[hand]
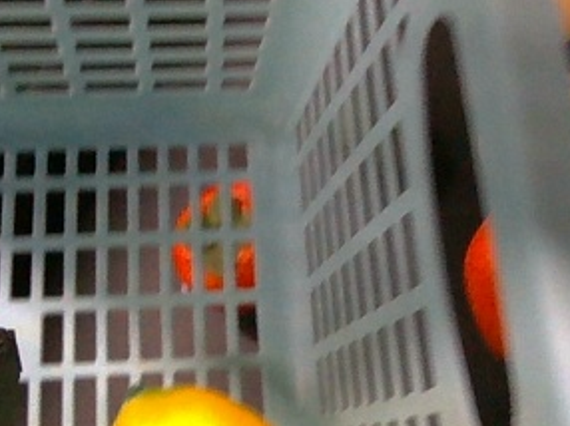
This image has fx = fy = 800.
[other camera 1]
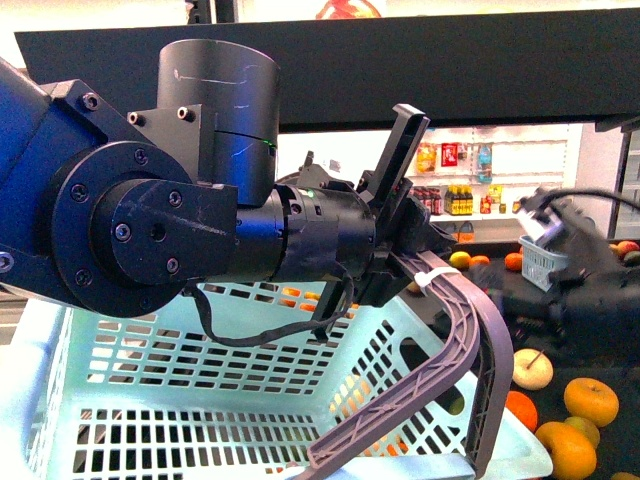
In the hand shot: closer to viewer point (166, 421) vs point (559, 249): Point (559, 249)
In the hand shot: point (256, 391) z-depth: 0.346 m
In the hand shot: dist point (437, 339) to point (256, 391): 0.146 m
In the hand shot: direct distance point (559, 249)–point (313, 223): 0.176 m
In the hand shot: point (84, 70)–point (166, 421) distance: 0.142 m
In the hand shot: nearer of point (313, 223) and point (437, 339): Point (437, 339)
